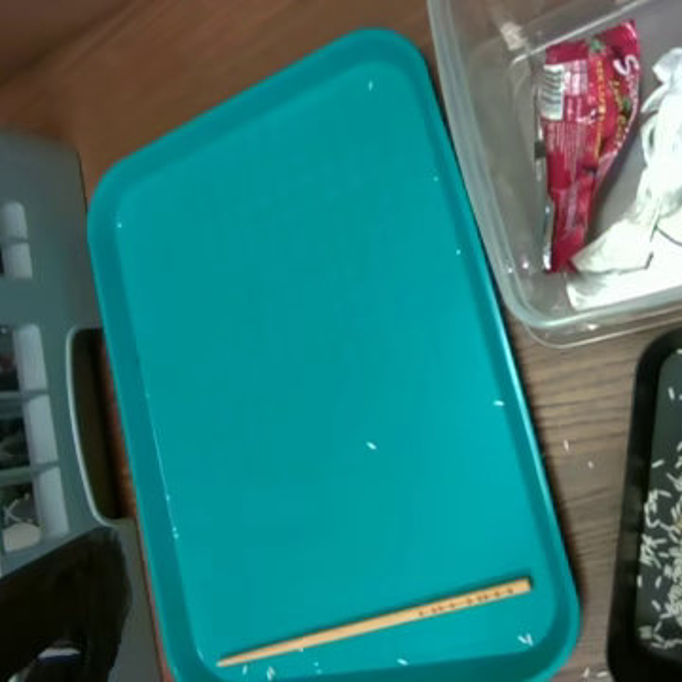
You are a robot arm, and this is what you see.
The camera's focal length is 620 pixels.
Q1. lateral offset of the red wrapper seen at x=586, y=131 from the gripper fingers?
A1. right 8.8 cm

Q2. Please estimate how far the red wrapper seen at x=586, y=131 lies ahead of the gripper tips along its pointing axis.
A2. about 27.5 cm

